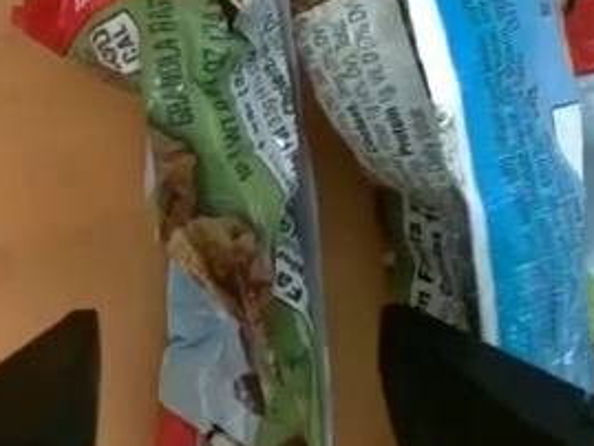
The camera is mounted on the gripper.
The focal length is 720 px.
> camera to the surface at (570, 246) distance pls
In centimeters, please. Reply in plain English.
About 9.3 centimetres.
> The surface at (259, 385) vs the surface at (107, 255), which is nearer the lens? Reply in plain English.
It's the surface at (259, 385).
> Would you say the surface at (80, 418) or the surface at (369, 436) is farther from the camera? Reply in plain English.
Looks like the surface at (369, 436).
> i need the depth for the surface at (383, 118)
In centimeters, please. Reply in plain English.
Around 8.8 centimetres.
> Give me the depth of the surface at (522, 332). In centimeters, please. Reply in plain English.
About 9.3 centimetres from the camera.
